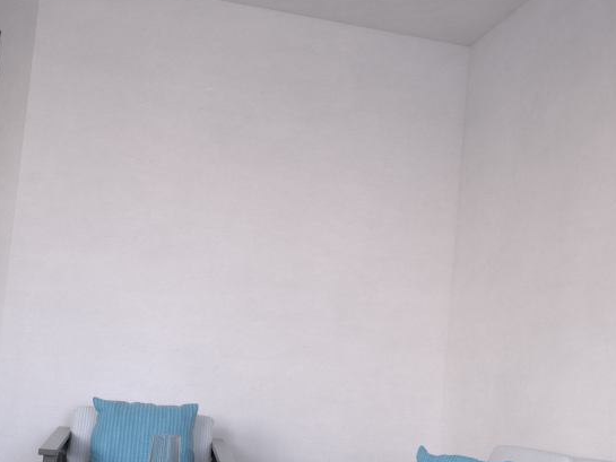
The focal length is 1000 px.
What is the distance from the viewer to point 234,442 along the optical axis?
5.04 meters

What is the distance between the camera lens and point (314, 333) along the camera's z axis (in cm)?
521

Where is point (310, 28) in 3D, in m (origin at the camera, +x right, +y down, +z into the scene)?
(0.01, -1.07, 5.43)

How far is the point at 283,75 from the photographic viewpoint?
17.6ft

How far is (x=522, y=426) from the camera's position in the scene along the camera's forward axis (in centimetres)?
438

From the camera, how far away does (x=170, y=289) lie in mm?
5065

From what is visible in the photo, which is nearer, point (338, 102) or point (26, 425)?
point (26, 425)

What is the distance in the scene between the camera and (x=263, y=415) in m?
5.09

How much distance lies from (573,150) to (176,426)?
2.14 meters

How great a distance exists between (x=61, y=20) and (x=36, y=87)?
36 cm

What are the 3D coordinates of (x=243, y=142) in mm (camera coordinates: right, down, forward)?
(-333, -454, 5263)

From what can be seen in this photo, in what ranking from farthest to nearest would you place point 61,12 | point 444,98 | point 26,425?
1. point 444,98
2. point 61,12
3. point 26,425

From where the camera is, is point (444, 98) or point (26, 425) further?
point (444, 98)

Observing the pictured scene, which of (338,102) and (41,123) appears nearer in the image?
(41,123)

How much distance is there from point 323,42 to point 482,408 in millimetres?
2111

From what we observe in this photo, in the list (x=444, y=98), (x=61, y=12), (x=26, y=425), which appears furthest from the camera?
(x=444, y=98)

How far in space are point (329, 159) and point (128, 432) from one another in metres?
1.81

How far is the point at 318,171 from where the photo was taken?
5.34m

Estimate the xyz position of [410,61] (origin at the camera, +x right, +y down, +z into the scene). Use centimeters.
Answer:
(56, -92, 555)

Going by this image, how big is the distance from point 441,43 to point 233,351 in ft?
6.75

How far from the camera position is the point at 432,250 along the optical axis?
214 inches

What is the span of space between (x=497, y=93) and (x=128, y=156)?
6.25 feet

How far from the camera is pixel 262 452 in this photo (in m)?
5.06
